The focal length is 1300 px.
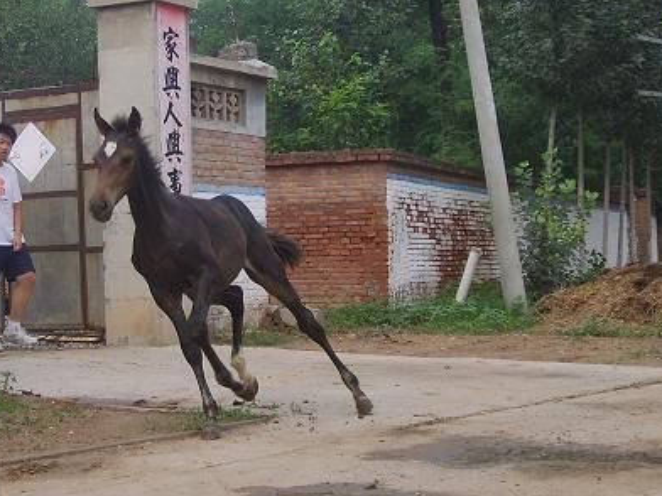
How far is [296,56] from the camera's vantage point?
25.5 meters

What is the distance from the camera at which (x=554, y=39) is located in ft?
68.6

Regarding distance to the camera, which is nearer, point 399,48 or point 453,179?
point 453,179

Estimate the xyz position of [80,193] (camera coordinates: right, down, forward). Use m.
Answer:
(-2.76, -0.60, 14.21)

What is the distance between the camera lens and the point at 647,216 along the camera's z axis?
25362 mm

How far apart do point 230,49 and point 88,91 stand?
2.53 metres

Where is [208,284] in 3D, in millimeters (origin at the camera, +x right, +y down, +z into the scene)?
(-837, 248, 8881)

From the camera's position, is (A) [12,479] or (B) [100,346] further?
(B) [100,346]

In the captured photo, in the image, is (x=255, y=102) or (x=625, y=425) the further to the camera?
(x=255, y=102)

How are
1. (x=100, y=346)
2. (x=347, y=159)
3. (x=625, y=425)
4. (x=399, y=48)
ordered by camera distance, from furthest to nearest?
(x=399, y=48)
(x=347, y=159)
(x=100, y=346)
(x=625, y=425)

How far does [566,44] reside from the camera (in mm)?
20719

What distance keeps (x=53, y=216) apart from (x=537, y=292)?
348 inches

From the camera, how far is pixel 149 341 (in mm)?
13642

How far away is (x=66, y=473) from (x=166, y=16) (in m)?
7.61

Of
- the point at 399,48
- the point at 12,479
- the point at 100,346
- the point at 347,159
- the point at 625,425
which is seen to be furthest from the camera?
the point at 399,48

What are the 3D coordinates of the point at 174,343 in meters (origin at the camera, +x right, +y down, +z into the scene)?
(-1.66, 1.02, 13.83)

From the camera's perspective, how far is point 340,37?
1130 inches

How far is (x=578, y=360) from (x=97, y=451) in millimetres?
7356

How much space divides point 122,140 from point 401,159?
1098 cm

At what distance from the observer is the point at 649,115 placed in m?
21.1

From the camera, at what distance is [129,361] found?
40.0 feet

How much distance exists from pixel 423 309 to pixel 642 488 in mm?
11591

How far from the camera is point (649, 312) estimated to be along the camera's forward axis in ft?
59.0
